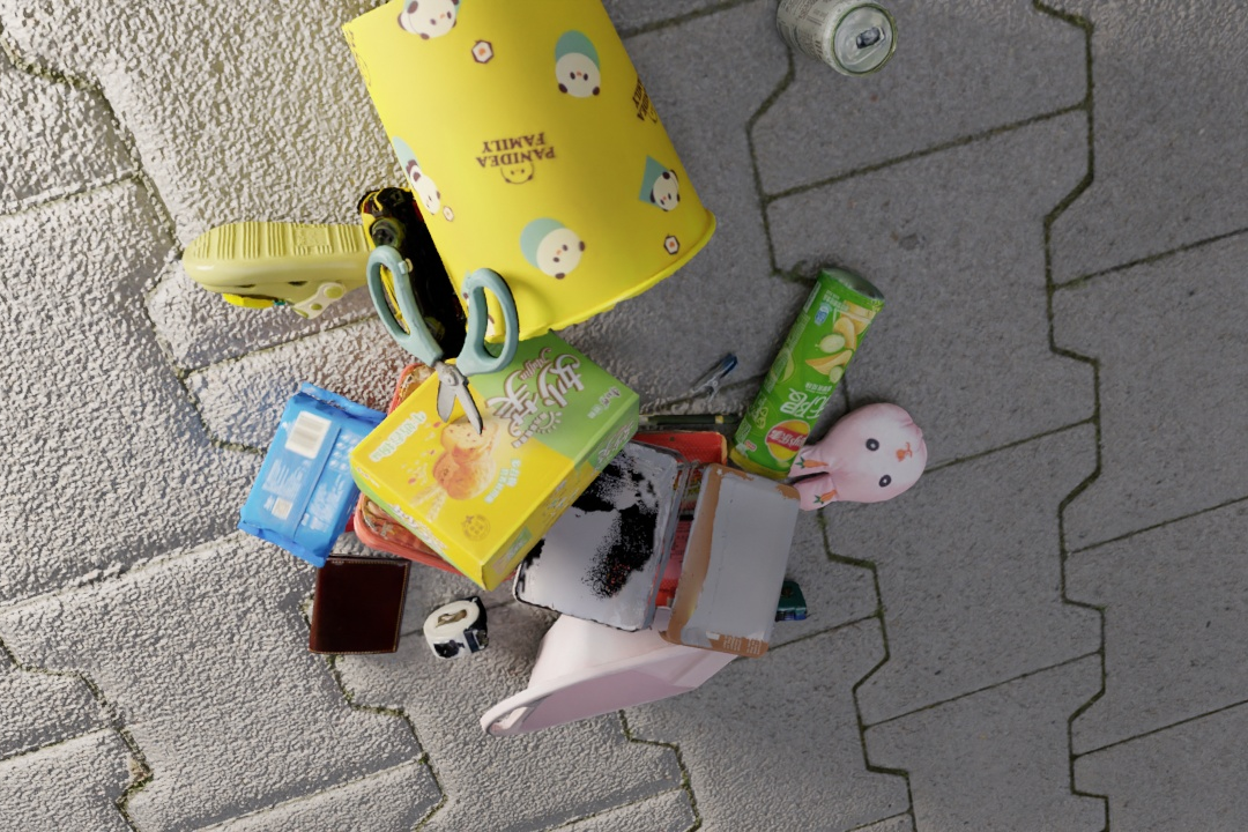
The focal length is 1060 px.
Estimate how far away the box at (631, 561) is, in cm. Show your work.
Opposite edges: (533, 547), (781, 608)
Real span across the line of sight ≈ 24.5 cm
Span in the image = √((781 - 533)² + (608 - 547)²) = 255 px
Distance = focal length · real span / span in the image = 1060 · 24.5 / 255 = 101.8 cm
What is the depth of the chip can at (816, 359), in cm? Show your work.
Opposite edges: (858, 273), (752, 472)
Real span across the line of sight ≈ 22.7 cm
Span in the image = √((858 - 752)² + (472 - 273)²) = 225 px
Distance = focal length · real span / span in the image = 1060 · 22.7 / 225 = 106.9 cm
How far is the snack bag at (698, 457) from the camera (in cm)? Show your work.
Opposite edges: (642, 430), (669, 604)
Real span across the line of sight ≈ 18.7 cm
Span in the image = √((669 - 642)² + (604 - 430)²) = 176 px
Distance = focal length · real span / span in the image = 1060 · 18.7 / 176 = 112.6 cm
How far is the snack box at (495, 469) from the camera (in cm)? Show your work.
Opposite edges: (576, 349), (411, 532)
Real span across the line of sight ≈ 21.6 cm
Span in the image = √((576 - 411)² + (532 - 349)²) = 246 px
Distance = focal length · real span / span in the image = 1060 · 21.6 / 246 = 93.1 cm
